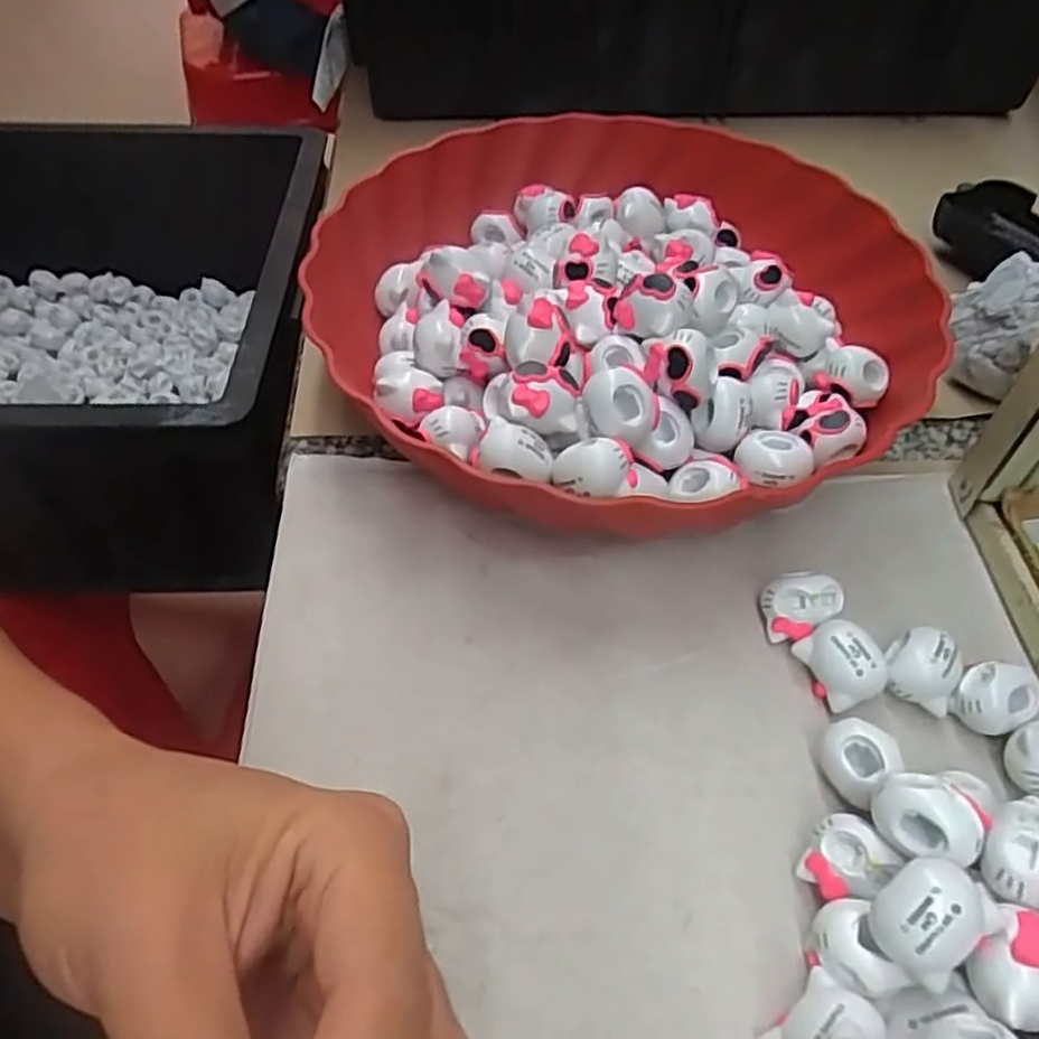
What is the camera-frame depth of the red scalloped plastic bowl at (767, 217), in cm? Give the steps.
Edge pixels: (303, 332), (952, 336)
Physical size across the line of sight ~ 26.8 cm
Apparent size = sqrt((952 - 303)**2 + (336 - 332)**2) = 649 px
Focal length ~ 810 px
Distance = focal length * physical size / apparent size = 810 * 26.8 / 649 = 33.4 cm
